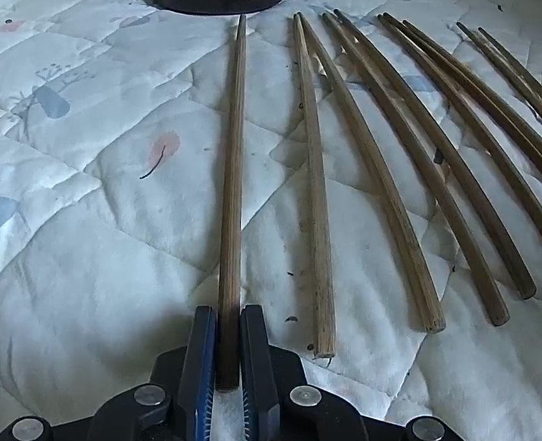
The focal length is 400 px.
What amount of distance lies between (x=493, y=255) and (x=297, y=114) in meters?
0.112

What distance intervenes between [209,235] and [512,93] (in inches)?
9.11

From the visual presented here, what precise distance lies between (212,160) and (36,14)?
0.779 feet

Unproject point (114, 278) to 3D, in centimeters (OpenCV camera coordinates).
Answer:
(-5.4, 2.0, 12.9)

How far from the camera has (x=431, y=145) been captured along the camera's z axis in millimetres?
186

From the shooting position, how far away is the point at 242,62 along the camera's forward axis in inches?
8.47

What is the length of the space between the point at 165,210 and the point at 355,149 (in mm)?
89

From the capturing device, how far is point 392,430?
0.074m

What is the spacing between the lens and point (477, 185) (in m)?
0.167

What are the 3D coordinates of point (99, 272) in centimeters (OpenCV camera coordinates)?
(-5.9, 1.8, 13.0)

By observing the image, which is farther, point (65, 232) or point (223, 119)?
point (223, 119)

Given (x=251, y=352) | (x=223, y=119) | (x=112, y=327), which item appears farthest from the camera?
(x=223, y=119)

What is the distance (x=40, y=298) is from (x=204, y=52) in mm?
169

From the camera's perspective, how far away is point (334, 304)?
0.131 meters

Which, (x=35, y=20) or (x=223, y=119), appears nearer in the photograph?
(x=223, y=119)

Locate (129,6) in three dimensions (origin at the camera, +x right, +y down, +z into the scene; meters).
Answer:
(-0.105, -0.165, 0.260)

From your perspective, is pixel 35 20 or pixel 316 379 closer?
pixel 316 379

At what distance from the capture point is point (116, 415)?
6.9 centimetres

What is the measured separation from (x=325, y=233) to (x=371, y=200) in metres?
0.028

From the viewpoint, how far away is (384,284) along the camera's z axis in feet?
0.450

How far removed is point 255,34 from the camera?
24.1 cm

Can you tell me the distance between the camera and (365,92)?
0.209 metres

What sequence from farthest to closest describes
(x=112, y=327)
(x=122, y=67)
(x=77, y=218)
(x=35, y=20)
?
1. (x=35, y=20)
2. (x=122, y=67)
3. (x=77, y=218)
4. (x=112, y=327)
